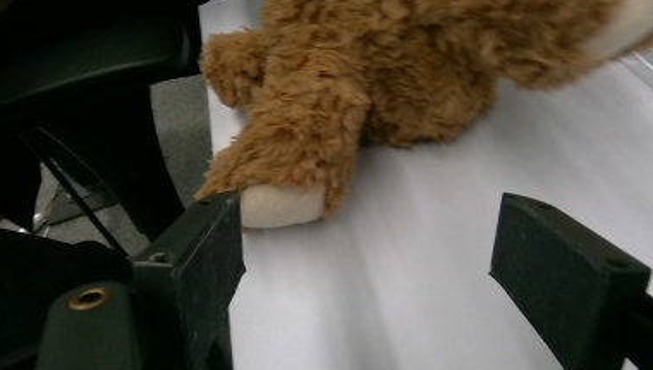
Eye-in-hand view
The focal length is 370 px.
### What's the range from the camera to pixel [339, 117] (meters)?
0.182m.

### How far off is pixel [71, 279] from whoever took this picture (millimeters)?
Pixel [71, 279] sits about 227mm away.

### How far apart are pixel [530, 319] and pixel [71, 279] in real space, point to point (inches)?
Looks like 9.8in.

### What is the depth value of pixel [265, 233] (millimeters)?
Somewhere near 218mm.

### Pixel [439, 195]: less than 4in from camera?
no

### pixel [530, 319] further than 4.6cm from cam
yes

